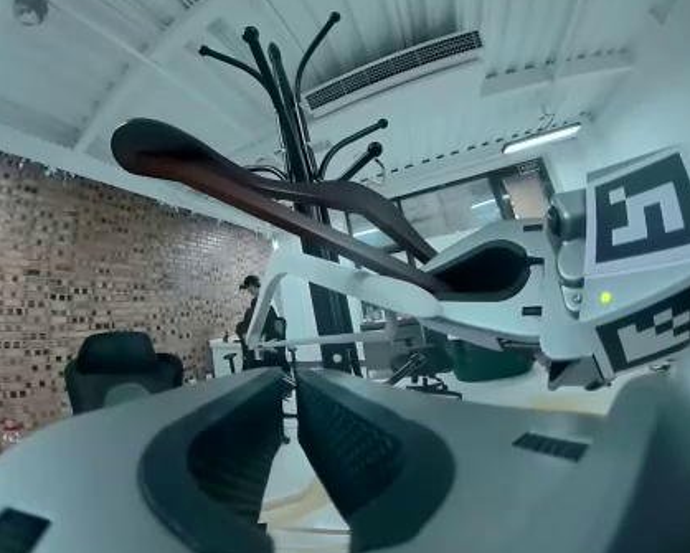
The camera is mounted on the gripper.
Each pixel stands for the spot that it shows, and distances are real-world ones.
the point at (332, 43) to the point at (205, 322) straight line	12.7 ft
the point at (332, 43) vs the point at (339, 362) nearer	the point at (339, 362)
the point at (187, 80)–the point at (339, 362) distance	8.5 ft
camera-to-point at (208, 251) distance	12.0 ft
